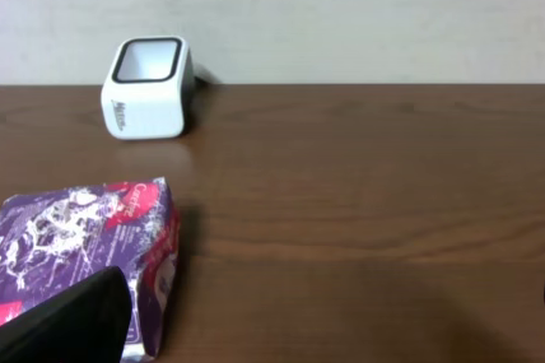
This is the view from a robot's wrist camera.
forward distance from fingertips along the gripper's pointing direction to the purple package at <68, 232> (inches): 6
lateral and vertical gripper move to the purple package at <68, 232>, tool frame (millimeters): left: 172, then down: 92
